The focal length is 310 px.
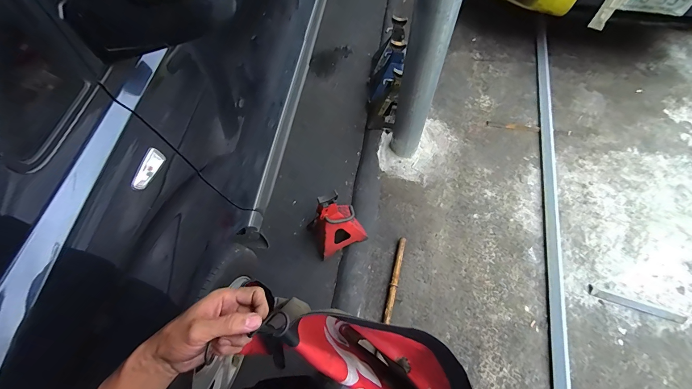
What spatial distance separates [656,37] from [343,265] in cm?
230.7

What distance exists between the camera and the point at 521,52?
2191 millimetres

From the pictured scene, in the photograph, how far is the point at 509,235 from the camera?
1628mm

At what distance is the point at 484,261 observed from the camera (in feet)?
5.20

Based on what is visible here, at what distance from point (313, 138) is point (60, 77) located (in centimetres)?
138.2

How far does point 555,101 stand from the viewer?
6.522ft

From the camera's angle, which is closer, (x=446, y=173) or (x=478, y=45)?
(x=446, y=173)

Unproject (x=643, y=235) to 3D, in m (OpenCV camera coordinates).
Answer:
(1.537, 0.214, 1.598)

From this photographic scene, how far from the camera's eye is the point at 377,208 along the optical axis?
1.72m

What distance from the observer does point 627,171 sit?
1.74 metres

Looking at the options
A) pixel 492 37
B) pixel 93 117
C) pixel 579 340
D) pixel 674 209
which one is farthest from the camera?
pixel 492 37

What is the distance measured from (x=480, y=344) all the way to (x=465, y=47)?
79.79 inches

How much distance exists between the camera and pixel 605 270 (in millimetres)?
1539

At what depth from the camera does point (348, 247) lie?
161.0 cm

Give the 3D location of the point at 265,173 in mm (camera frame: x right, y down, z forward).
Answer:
(-335, -87, 1290)

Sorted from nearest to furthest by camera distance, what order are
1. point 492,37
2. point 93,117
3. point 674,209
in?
point 93,117
point 674,209
point 492,37

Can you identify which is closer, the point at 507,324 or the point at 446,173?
the point at 507,324

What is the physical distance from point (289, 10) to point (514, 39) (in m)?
1.67

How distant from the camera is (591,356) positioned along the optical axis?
1322mm

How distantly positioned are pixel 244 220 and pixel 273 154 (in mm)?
349

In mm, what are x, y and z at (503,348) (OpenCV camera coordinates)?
(715, 697, 1400)

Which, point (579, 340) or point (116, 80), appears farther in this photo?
point (579, 340)

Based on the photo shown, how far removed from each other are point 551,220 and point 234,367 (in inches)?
66.59
